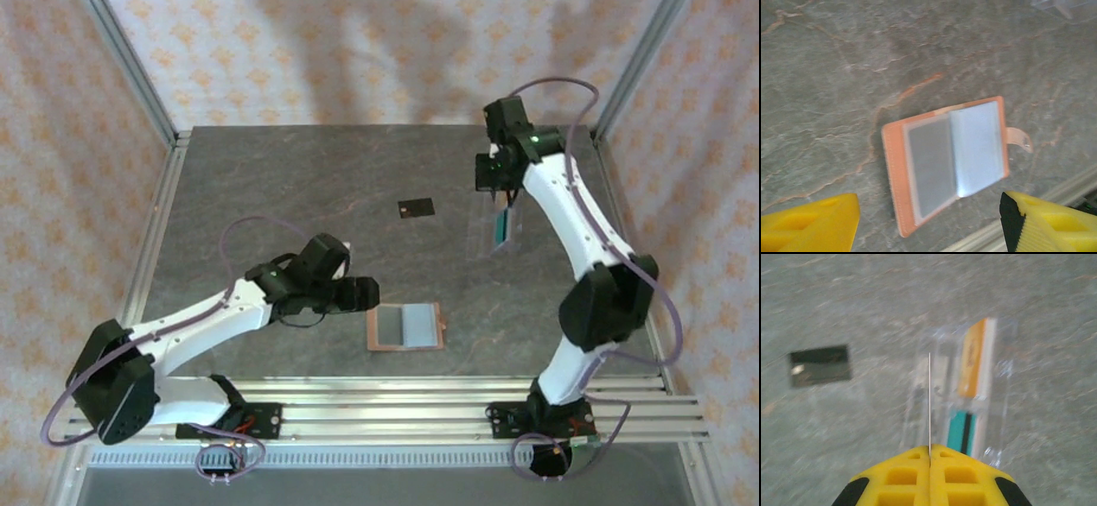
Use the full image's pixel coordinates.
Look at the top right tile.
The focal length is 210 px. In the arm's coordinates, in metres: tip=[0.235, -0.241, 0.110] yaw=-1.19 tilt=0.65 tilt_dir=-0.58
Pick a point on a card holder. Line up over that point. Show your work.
Card holder: at (944, 168)
Where the gripper would land: (868, 158)
Error right in the picture ≈ 0.069 m
Error up in the picture ≈ -0.018 m
Picture right, in the arm's axes = (cos(yaw), sin(yaw)) = (cos(-1.19), sin(-1.19)) = (0.372, -0.928)
Picture up, in the arm's axes = (-sin(yaw), cos(yaw)) = (0.928, 0.372)
Move = error right × picture right + error up × picture up = 0.069 × (0.372, -0.928) + (-0.018) × (0.928, 0.372) = (0.009, -0.071) m
Target = tip + move = (0.235, -0.241) + (0.009, -0.071) = (0.244, -0.312) m
Distance to move = √(0.009² + (-0.071)²) = 0.072 m
Lined up to begin with (within 0.02 m)? 0.072 ≥ 0.02, so no
